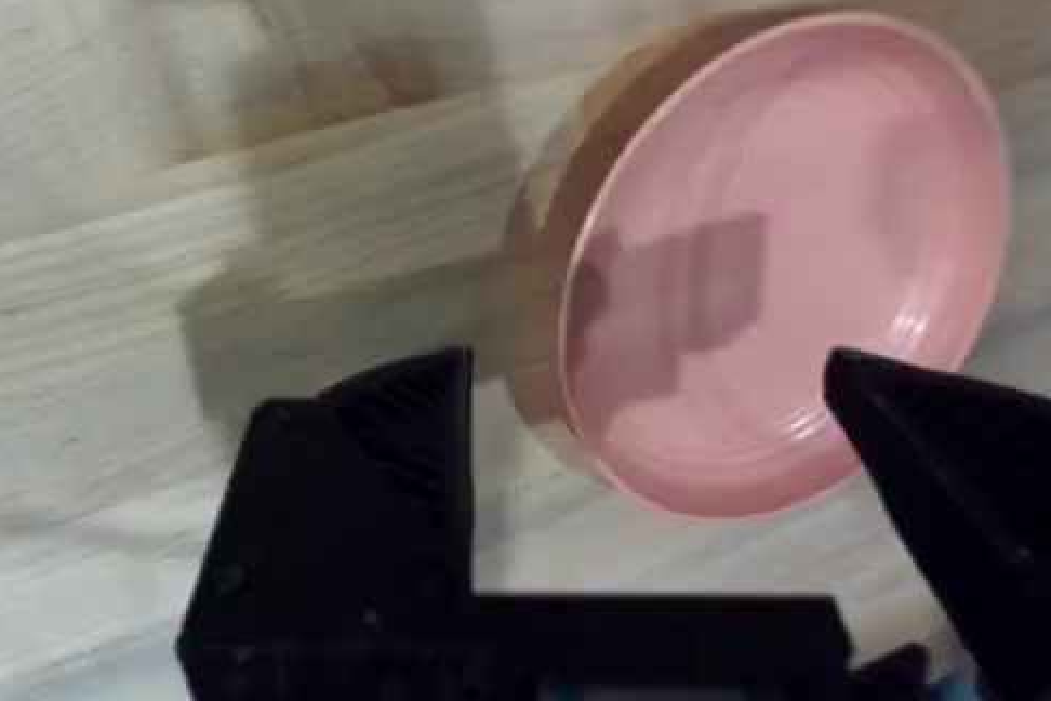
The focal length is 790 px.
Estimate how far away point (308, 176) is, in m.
0.218
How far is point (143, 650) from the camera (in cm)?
25.2
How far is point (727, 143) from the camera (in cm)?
25.9
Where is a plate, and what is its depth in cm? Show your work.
Pixel: (788, 247)
Opposite edges: (593, 456), (972, 70)
Size in pixels = sqrt((972 - 593)^2 + (456 - 70)^2) = 541 px
Physical size ≈ 17.4 cm
Depth = focal length * physical size / size in pixels = 790 * 17.4 / 541 = 25.4 cm
